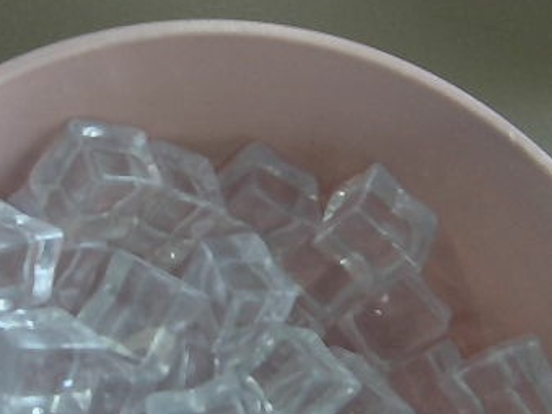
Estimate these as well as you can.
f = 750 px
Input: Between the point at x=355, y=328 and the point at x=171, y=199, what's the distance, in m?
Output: 0.065 m
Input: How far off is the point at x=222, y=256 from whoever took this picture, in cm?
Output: 19.5 cm
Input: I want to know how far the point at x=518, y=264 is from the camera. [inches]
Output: 7.9 in
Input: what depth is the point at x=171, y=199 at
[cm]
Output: 19.1 cm
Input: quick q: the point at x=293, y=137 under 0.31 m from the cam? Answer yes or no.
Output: yes
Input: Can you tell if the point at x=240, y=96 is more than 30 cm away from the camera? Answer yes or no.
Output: no
